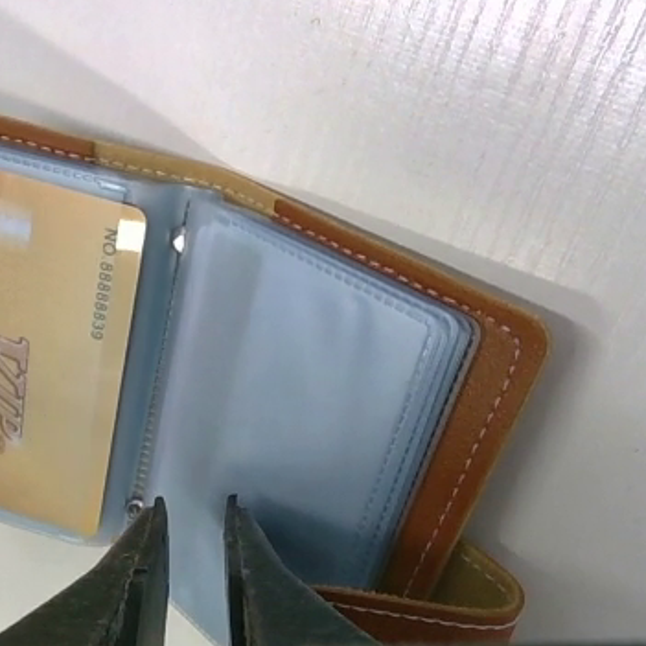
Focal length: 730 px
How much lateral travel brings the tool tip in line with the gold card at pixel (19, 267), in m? 0.037 metres to the left
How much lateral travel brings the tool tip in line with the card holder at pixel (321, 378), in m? 0.023 metres to the right
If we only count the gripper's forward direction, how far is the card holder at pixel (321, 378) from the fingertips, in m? 0.008 metres
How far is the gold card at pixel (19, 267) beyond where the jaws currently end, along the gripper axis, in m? 0.043 metres
